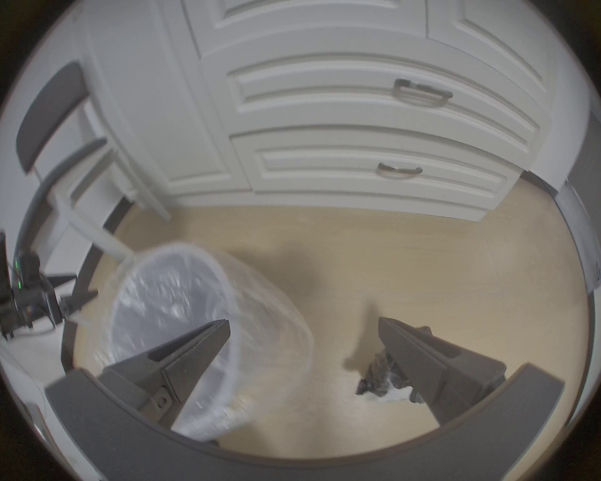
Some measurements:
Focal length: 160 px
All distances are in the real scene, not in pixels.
- Can you estimate how far the point at 367,128 is from the point at 416,319? Tell me briefly.
- roughly 16.8 inches
- Quick one: depth of the point at 367,128? Tell me briefly.
- Roughly 10.6 inches.
- What's the z-distance of the point at 371,214 from the camera? Tell me briefly.
- It's 18.6 inches away.
- Is the point at 416,319 more remote from the camera than the point at 161,195? True or false?
- False
- am i right that the point at 315,361 is further from camera than the point at 315,270
True or false?
- False
- For the log: distance between the point at 161,195 and the point at 315,361? Tell me briefly.
- Straight line: 32.0 inches.
- the depth at the point at 382,144? Tell me briefly.
- Its depth is about 11.5 inches.
